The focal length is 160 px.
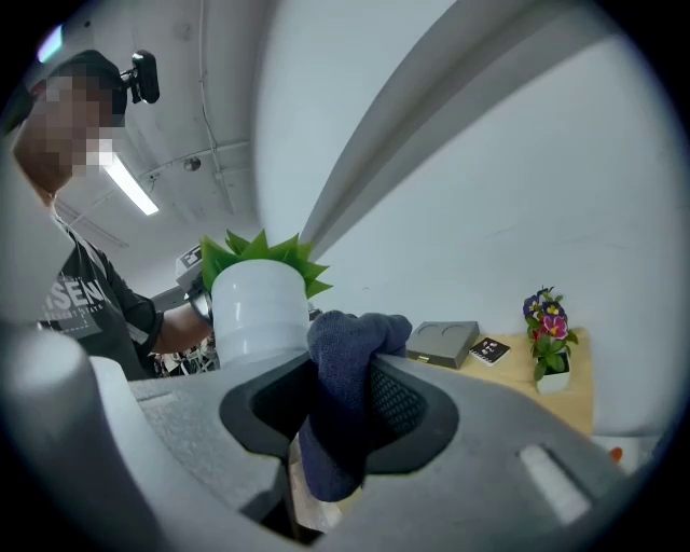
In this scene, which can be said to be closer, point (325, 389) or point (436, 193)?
point (325, 389)

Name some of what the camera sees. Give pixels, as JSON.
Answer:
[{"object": "pot", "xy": [258, 314]}]

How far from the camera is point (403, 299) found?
0.720 metres

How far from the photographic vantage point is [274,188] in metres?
1.196

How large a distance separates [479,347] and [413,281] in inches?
13.37

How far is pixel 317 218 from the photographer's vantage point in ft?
2.981

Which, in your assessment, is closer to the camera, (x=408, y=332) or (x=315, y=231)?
(x=408, y=332)

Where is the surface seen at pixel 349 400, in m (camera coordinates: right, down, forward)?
(0.004, 0.078, 0.084)

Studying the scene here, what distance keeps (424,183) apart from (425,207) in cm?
7.5

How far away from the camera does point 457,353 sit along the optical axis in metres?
0.391

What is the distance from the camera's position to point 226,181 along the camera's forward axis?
1869mm

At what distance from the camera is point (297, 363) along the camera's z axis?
8.3 centimetres

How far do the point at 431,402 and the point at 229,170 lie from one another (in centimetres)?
269.5

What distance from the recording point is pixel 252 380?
6.0cm

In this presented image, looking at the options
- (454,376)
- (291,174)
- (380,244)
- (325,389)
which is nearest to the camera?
(454,376)

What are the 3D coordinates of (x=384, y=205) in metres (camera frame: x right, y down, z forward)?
(0.161, -0.265, 0.605)

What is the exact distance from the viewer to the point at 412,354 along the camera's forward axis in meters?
0.538

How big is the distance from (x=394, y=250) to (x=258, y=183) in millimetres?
1840
